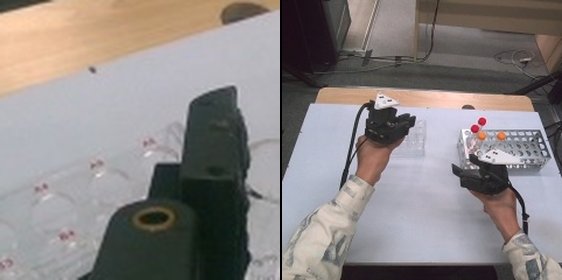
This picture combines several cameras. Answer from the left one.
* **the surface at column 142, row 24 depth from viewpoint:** 44 centimetres
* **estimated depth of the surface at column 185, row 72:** 37 centimetres
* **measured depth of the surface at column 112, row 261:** 7 centimetres
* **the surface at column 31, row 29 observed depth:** 42 centimetres
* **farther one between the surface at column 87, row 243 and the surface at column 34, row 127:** The surface at column 34, row 127
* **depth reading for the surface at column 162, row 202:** 8 centimetres
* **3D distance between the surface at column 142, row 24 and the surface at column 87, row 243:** 26 centimetres
